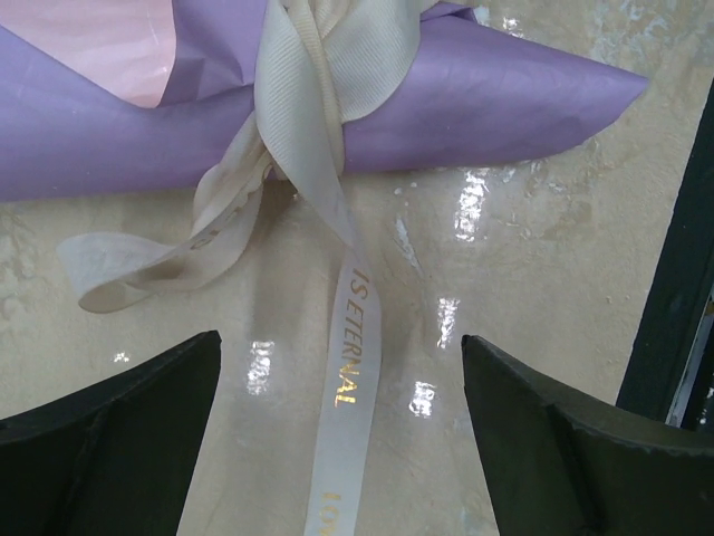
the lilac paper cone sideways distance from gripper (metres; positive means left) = -0.049
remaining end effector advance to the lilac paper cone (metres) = 0.057
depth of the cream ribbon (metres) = 0.128
